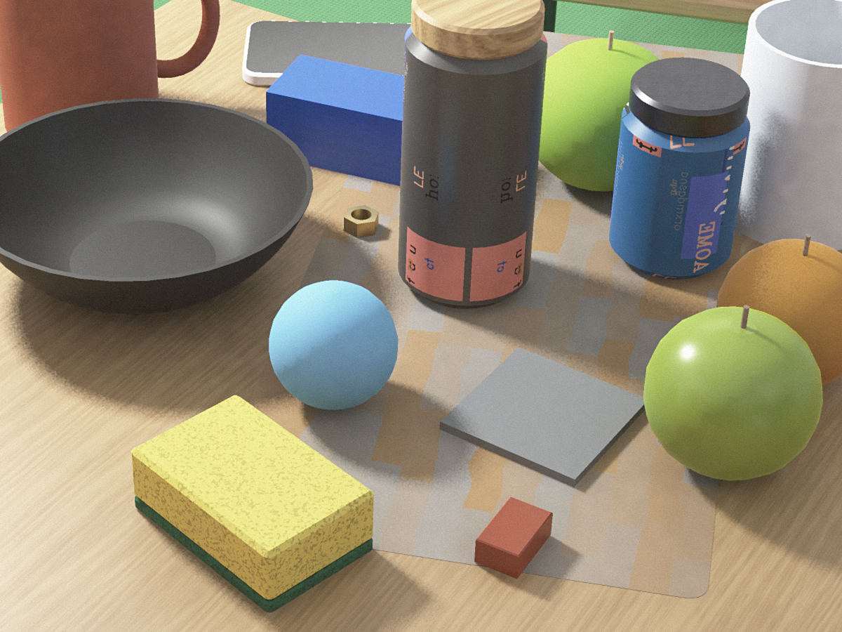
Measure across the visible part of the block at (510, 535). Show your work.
Real size ≈ 2.2 cm
Endpoints: (491, 520), (535, 554)
Size in the image = sqrt((535 - 491)^2 + (554 - 520)^2) = 56 px
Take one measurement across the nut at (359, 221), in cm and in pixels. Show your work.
Real size ≈ 1.7 cm
Endpoints: (344, 221), (377, 221)
Size in the image = 377 - 344 = 33 px
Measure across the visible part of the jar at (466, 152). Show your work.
Real size ≈ 6.3 cm
Endpoints: (401, 151), (538, 155)
Size in the image = sqrt((538 - 401)^2 + (155 - 151)^2) = 137 px
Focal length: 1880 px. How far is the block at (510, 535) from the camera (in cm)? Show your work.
Distance from the camera = focal length * real size / size in the image = 1880 * 2.2 / 56 = 73.9 cm
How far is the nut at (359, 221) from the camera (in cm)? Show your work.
Distance from the camera = focal length * real size / size in the image = 1880 * 1.7 / 33 = 96.8 cm
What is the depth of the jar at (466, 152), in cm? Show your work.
Distance from the camera = focal length * real size / size in the image = 1880 * 6.3 / 137 = 86.5 cm
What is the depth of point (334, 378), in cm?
79.9
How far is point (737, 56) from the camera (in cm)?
112.3
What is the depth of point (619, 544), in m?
0.77
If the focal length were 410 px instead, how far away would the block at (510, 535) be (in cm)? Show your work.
Distance from the camera = focal length * real size / size in the image = 410 * 2.2 / 56 = 16.1 cm
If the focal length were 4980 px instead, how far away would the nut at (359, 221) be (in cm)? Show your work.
Distance from the camera = focal length * real size / size in the image = 4980 * 1.7 / 33 = 256.5 cm
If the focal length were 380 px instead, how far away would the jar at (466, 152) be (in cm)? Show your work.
Distance from the camera = focal length * real size / size in the image = 380 * 6.3 / 137 = 17.5 cm
